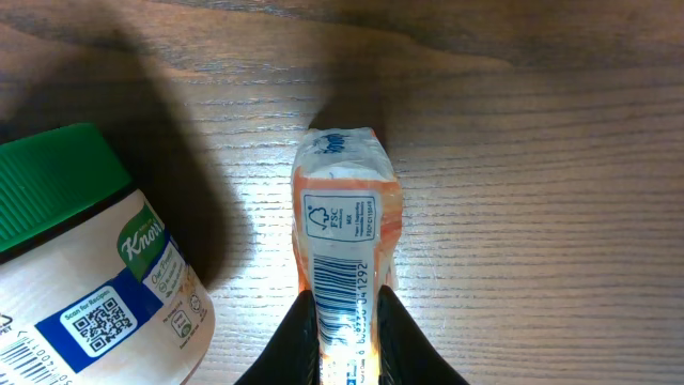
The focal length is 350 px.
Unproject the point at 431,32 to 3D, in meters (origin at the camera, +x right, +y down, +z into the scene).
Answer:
(0.029, -0.050, 0.109)

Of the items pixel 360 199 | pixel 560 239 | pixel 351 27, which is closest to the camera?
pixel 360 199

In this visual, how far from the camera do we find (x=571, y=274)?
0.137 metres

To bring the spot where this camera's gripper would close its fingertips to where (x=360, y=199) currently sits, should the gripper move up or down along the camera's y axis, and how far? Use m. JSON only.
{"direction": "up", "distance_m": 0.033}

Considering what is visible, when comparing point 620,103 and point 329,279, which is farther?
point 620,103

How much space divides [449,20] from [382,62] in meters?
0.024

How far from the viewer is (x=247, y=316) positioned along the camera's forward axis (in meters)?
0.155

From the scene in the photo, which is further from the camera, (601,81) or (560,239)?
(560,239)

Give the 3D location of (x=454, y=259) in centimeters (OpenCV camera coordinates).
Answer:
(4.6, 2.7, 13.9)

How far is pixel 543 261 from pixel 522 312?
0.026 m

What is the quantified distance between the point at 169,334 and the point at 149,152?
0.066 metres

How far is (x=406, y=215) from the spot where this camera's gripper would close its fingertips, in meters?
0.053

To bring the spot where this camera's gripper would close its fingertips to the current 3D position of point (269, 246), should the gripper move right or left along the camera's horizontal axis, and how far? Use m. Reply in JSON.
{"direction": "left", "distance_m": 0.028}

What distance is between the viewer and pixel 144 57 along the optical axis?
117mm

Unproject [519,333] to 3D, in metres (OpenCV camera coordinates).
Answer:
(0.079, 0.062, 0.150)

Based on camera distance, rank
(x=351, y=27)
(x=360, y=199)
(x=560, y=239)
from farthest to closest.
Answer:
(x=560, y=239) > (x=351, y=27) > (x=360, y=199)

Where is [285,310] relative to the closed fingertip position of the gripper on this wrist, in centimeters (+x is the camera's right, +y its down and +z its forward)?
(-2.3, 1.8, 5.8)

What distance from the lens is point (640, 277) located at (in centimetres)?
13.6

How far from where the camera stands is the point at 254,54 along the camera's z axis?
11.5 centimetres

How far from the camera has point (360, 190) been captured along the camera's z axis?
0.270 feet

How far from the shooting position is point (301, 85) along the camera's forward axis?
11.7 centimetres

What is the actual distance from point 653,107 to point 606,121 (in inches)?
0.56

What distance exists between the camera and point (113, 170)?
10.5cm

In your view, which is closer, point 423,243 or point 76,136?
point 76,136

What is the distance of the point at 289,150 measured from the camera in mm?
126

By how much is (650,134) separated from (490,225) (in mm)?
59

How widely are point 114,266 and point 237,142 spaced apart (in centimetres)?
5.6
